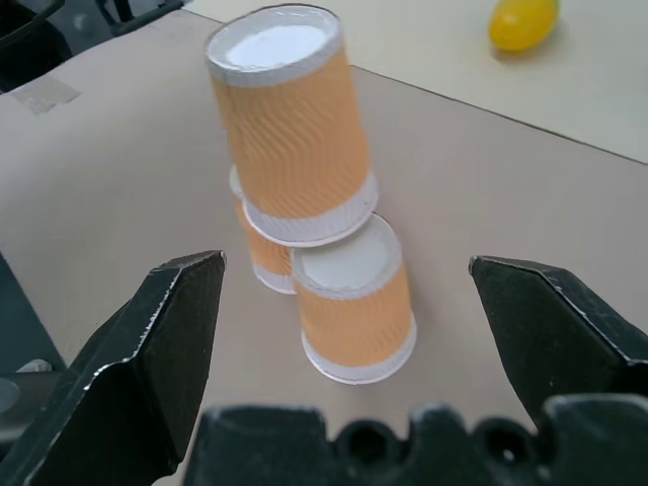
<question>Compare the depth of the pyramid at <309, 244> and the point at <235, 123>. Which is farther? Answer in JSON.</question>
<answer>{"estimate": "pyramid at <309, 244>"}</answer>
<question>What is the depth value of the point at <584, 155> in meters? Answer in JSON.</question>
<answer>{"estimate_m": 0.351}</answer>
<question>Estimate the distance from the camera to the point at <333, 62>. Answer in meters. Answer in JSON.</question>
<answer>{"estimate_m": 0.141}</answer>
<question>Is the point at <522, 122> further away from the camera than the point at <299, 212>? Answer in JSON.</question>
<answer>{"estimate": true}</answer>
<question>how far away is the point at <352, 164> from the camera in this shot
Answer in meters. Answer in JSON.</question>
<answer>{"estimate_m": 0.170}</answer>
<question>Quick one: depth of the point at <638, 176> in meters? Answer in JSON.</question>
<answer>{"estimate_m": 0.325}</answer>
